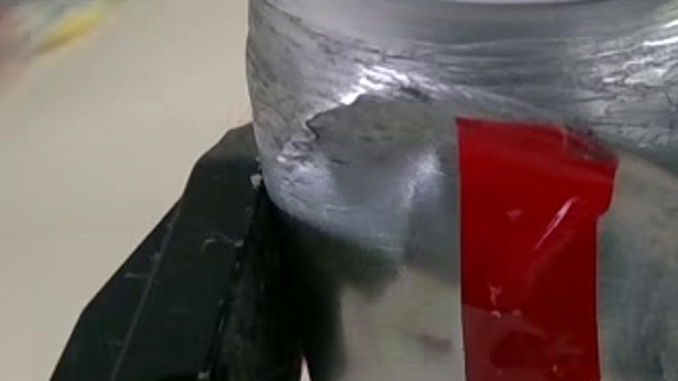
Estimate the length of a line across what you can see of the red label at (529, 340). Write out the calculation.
Physical size ≈ 1.1 cm
Endpoints: (463, 340), (597, 340)
Apparent size = 597 − 463 = 134 px
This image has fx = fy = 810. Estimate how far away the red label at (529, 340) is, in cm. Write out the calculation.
Depth = focal length × physical size ÷ apparent size = 810 × 1.1 ÷ 134 = 6.6 cm
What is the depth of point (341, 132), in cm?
6.4
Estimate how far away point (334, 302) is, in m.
0.072
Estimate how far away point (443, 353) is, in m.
0.067
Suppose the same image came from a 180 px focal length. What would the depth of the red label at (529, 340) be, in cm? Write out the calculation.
Depth = focal length × physical size ÷ apparent size = 180 × 1.1 ÷ 134 = 1.5 cm
